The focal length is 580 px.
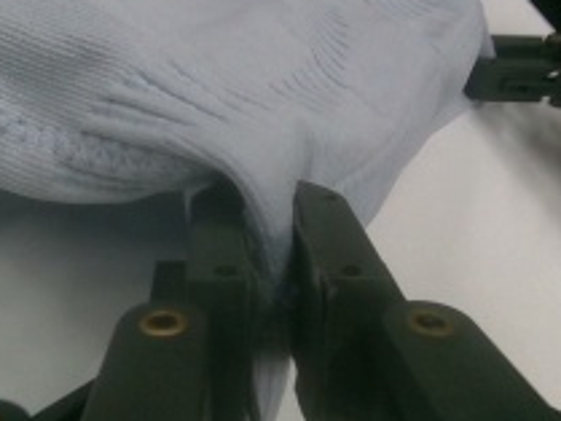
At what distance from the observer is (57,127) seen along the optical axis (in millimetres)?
97

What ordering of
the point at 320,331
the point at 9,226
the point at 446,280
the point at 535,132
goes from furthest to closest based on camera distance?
the point at 535,132
the point at 446,280
the point at 9,226
the point at 320,331

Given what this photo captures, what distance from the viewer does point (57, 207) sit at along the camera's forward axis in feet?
0.544

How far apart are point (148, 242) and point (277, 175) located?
93 mm

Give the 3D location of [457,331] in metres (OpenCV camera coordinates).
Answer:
(0.021, 0.014, 0.073)

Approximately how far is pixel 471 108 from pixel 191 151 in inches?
11.26

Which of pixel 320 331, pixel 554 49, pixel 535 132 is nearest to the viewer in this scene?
pixel 320 331

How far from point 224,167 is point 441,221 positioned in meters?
0.207

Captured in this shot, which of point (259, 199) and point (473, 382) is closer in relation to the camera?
point (473, 382)

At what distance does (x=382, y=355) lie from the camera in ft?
0.241

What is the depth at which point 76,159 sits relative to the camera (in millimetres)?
97

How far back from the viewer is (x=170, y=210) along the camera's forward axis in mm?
190

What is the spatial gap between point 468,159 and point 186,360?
0.929 feet

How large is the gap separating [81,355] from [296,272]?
0.087m

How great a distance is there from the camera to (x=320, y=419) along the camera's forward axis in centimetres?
8.3

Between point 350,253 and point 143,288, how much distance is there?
103 millimetres

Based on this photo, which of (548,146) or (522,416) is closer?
(522,416)

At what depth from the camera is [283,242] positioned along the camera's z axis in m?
0.097

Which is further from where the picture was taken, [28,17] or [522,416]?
[28,17]

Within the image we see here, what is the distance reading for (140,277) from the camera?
174mm

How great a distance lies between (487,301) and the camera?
27.9cm

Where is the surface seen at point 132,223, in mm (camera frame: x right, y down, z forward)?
(-47, 4, 179)

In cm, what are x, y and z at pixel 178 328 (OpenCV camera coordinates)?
(-1.3, 1.4, 7.0)
